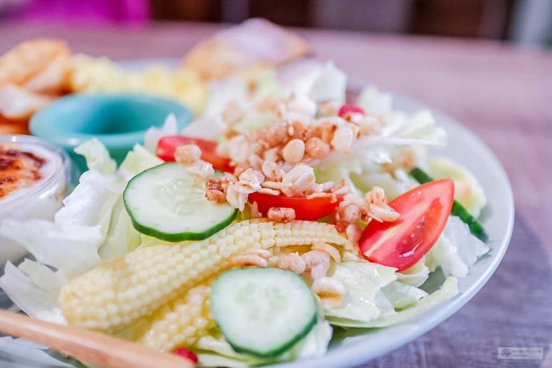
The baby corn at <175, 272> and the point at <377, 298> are 61 mm apart.
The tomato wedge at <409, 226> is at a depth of 170 mm.
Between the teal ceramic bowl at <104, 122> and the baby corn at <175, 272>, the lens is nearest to the baby corn.
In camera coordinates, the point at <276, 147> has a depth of 190 mm.
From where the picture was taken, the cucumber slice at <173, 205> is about 168 mm away.
